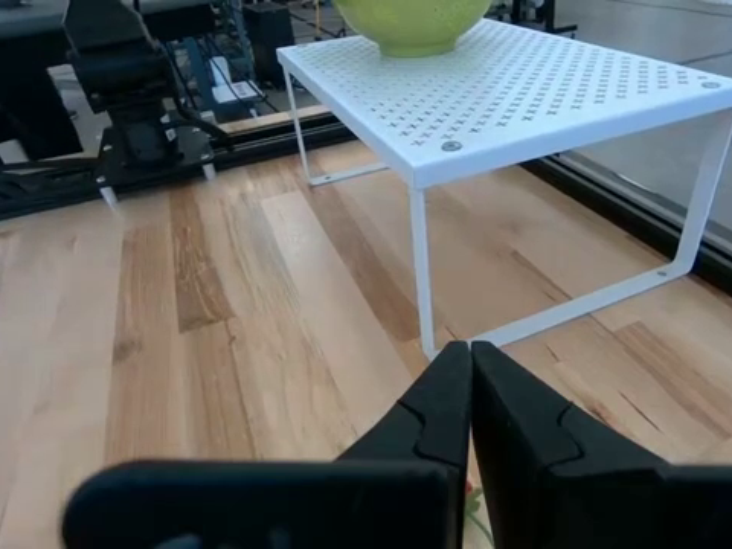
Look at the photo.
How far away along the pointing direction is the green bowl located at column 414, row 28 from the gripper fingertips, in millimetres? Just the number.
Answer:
318
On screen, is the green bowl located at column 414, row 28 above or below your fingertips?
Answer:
above
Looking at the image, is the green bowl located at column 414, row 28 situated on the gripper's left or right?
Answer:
left
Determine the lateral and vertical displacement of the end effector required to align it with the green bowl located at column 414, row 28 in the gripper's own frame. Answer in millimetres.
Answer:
left by 20, up by 100
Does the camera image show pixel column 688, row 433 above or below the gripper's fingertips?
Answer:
below
